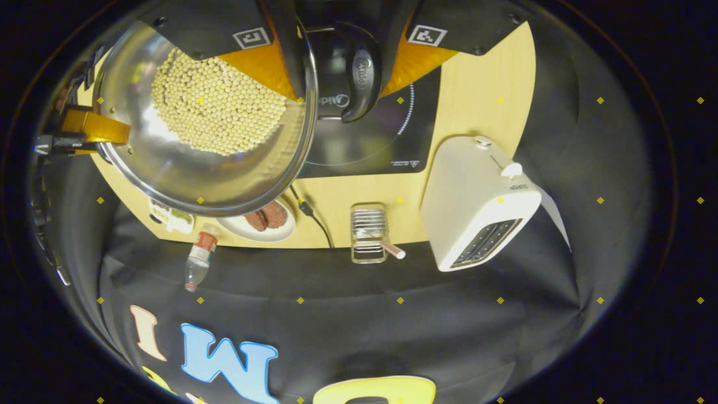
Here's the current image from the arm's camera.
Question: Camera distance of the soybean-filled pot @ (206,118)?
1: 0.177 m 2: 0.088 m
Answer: 1

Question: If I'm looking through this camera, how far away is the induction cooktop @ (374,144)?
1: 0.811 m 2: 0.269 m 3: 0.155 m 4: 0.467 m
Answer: 2

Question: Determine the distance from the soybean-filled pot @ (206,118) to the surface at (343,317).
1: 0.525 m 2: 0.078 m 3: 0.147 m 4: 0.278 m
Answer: 1

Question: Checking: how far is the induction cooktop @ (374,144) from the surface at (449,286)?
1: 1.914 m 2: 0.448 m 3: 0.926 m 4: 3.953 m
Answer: 2

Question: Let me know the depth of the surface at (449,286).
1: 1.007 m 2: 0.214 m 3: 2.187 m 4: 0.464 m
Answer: 4

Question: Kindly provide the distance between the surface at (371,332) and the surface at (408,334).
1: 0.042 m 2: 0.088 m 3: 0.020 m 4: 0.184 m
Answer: 2

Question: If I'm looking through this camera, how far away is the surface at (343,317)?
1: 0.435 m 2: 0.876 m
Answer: 1

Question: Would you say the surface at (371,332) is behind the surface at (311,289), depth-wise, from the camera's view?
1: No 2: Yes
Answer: 1

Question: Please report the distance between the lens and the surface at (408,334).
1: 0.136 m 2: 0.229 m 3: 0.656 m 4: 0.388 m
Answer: 4

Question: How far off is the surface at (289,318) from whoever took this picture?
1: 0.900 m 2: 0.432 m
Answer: 2

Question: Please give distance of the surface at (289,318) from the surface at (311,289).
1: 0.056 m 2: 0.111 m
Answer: 2

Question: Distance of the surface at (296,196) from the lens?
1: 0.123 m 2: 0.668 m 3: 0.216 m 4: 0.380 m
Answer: 4

